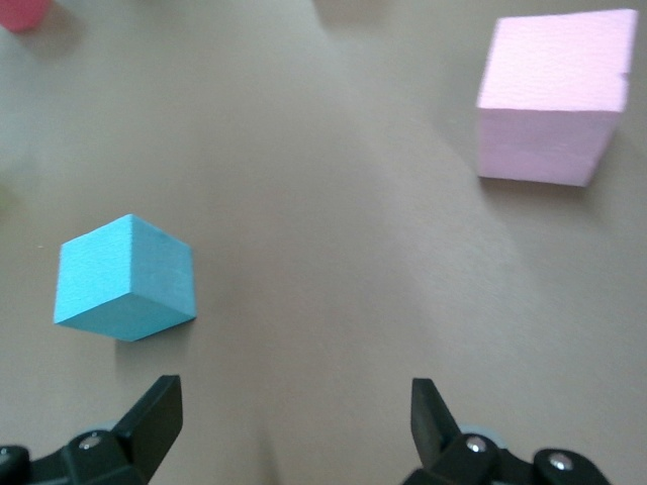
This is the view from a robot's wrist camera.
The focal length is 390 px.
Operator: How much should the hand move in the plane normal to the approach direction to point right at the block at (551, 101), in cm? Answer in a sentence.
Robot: Aligning the claw with the block at (551, 101) in the gripper's own frame takes 11.9 cm to the right and 12.5 cm up.
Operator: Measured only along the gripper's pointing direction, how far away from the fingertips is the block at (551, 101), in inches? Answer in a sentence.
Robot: Measured along the approach axis, the fingertips are short of the block at (551, 101) by 1.4 in.
